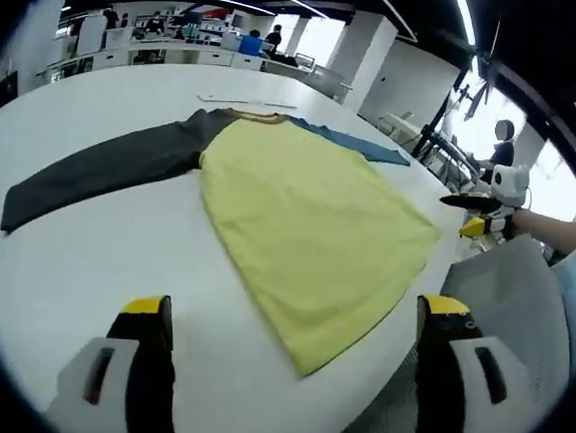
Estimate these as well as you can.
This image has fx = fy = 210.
[request] Tell me: the blue sleeve at 358,142 or the spot at 182,348, which is nearer the camera?
[reply] The spot at 182,348.
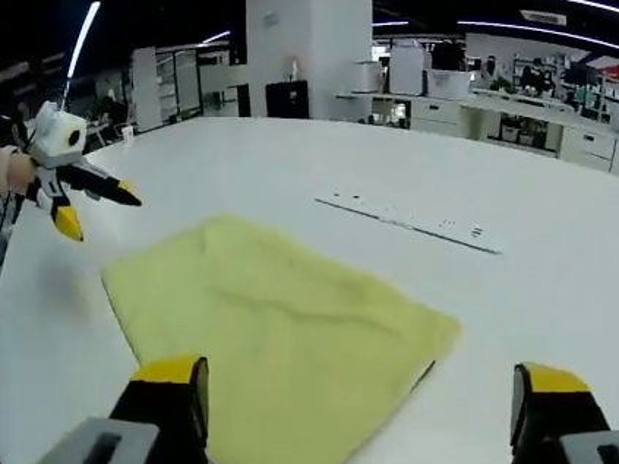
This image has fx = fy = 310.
[request] Tell me: the square white pillar at 305,24 or the spot at 113,107, which is nearer the camera?
[reply] The square white pillar at 305,24.
